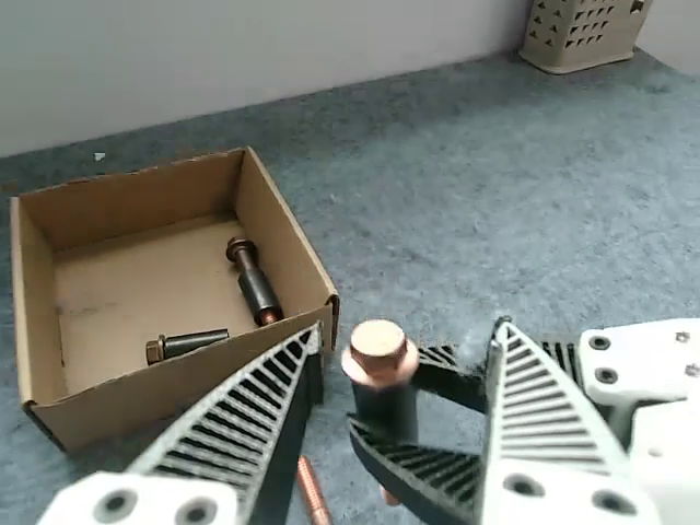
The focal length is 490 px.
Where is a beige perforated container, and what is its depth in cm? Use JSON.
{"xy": [575, 27], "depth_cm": 54.4}
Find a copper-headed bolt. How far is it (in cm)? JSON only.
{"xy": [376, 349], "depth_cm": 12.8}
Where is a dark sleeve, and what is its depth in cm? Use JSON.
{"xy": [385, 413], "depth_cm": 13.6}
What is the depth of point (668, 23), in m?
0.71
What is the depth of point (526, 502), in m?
0.07
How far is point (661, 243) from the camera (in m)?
0.38
